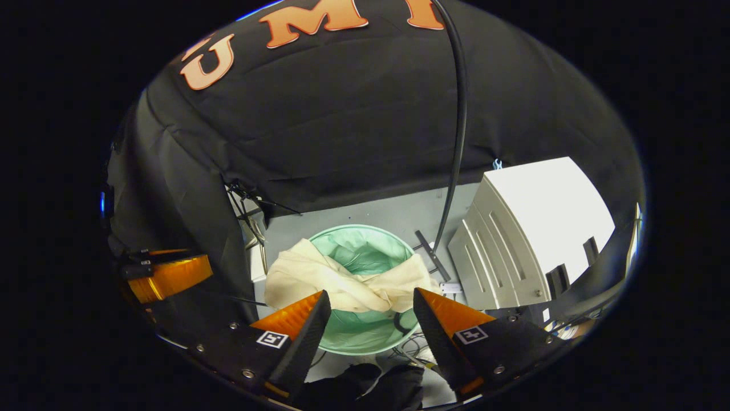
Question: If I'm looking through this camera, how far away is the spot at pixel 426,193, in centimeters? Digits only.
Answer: 111

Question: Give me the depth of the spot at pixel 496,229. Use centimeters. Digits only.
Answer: 43

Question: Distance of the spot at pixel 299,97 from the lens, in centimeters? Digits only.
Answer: 54

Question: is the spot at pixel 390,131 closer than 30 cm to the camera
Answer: No.

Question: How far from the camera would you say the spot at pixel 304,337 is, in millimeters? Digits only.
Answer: 73

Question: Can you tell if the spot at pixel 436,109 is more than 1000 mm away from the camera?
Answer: No.

